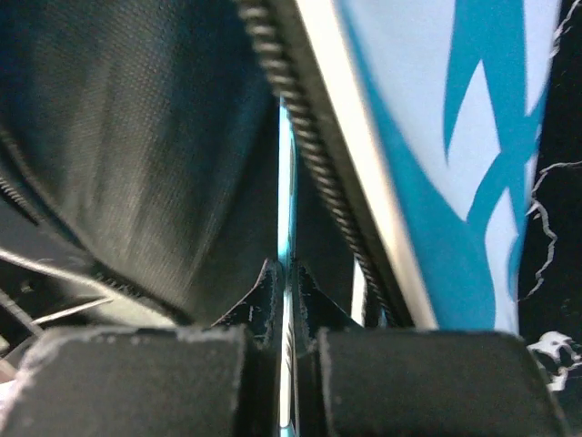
Prompt: Say the depth of the spot at pixel (x=175, y=387). [centimeters]
Response: 3.1 cm

Prompt: How much extra distance from the camera does the spot at pixel (x=566, y=258) have compared with the spot at pixel (x=515, y=406)? [centimeters]
Response: 16.3 cm

Prompt: What's the camera-distance offset of the spot at pixel (x=552, y=376) beyond the spot at pixel (x=351, y=339)? [centimeters]
Response: 17.4 cm

Prompt: Is the spot at pixel (x=346, y=108) nearer than 9 cm to the camera or not?
Response: yep

Prompt: What is the Euclidean distance between the spot at pixel (x=175, y=387) and the spot at pixel (x=351, y=339)? [centimeters]
Response: 1.6 cm

Prompt: How long would a straight line from the spot at pixel (x=346, y=108) to the spot at pixel (x=552, y=376) be? [centimeters]
Response: 23.3 cm

Prompt: Estimate the true distance between the spot at pixel (x=199, y=320) and the spot at pixel (x=566, y=258). [centimeters]
Response: 19.5 cm

Prompt: Find the distance between the spot at pixel (x=199, y=320) and the camera. [centimeters]
Response: 15.2 cm

